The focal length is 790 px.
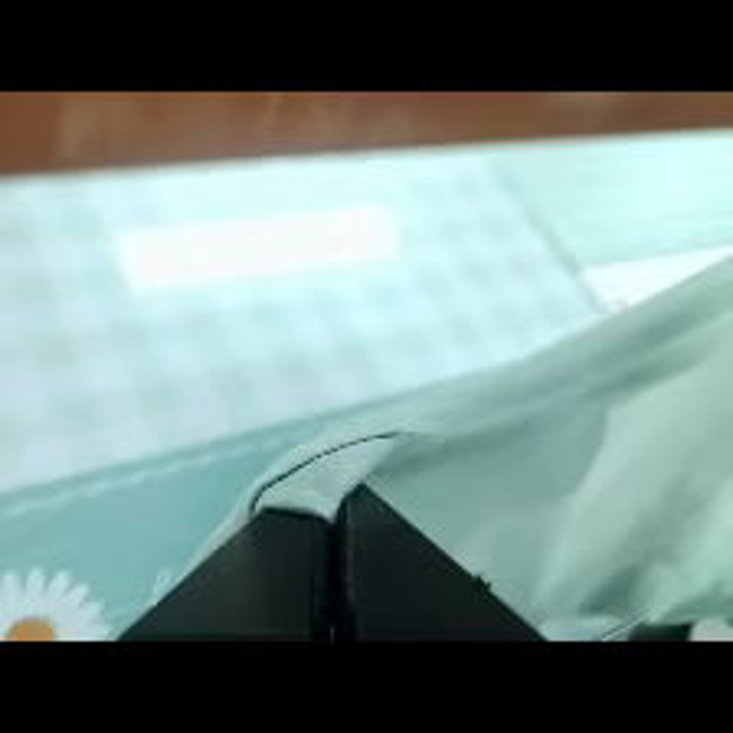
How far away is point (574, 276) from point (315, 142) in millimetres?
391

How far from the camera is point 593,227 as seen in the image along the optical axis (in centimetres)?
114.6

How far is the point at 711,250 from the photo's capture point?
3.995 feet

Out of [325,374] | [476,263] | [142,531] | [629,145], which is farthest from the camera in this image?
[629,145]

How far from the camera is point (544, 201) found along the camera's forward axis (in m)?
1.14

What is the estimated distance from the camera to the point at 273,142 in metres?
1.01

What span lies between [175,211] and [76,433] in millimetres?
310

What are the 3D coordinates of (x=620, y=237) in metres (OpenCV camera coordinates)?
(0.410, -0.209, 1.155)

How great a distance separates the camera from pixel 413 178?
42.06 inches

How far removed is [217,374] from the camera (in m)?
0.79

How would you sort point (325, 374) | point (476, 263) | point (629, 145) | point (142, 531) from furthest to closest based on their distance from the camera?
1. point (629, 145)
2. point (476, 263)
3. point (325, 374)
4. point (142, 531)

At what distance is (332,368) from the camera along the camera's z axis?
33.15 inches

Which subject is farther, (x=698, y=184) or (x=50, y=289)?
(x=698, y=184)

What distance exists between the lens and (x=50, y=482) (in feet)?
2.21

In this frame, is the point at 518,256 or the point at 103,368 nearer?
the point at 103,368

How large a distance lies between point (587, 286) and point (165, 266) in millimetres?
567

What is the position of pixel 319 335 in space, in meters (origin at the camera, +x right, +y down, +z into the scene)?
(-0.024, -0.048, 0.861)

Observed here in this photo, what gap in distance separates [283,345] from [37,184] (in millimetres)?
320

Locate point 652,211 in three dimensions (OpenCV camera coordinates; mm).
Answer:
(486, -263, 1224)

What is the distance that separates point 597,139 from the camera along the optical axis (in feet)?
4.20

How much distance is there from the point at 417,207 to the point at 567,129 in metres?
0.38

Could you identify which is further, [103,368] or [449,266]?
[449,266]

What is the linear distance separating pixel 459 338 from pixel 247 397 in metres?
0.28
